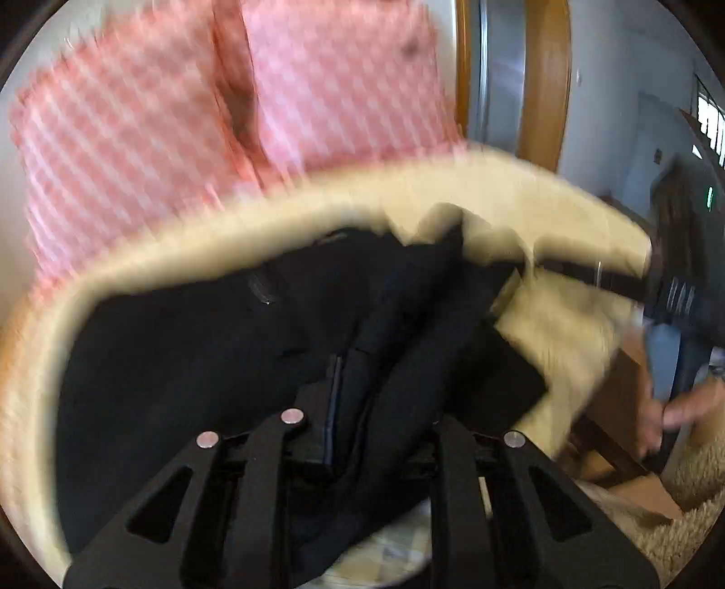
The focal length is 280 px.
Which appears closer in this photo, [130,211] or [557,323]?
[557,323]

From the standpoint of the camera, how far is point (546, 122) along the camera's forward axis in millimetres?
1095

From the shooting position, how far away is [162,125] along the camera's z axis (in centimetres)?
27.5

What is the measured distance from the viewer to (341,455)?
7.1cm

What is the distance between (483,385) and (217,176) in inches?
16.93

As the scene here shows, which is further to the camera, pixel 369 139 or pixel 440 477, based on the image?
pixel 369 139

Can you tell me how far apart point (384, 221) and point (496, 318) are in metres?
0.151

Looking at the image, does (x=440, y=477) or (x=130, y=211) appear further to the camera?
(x=130, y=211)

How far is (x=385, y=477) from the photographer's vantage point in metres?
0.069

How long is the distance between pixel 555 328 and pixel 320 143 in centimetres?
41.3

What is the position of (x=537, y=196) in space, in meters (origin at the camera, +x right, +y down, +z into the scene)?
(0.275, -0.157, 0.353)

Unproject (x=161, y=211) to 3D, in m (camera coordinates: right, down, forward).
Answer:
(-0.306, -0.130, 0.329)

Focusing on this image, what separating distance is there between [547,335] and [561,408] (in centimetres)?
5.9

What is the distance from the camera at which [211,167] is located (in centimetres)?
34.6

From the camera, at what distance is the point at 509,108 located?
3.732 ft

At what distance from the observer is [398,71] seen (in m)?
0.371

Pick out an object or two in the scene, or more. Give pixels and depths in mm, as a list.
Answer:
- black pants [190,363]: 152 mm
- yellow bedspread [558,213]: 316 mm

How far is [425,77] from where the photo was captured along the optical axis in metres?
0.399
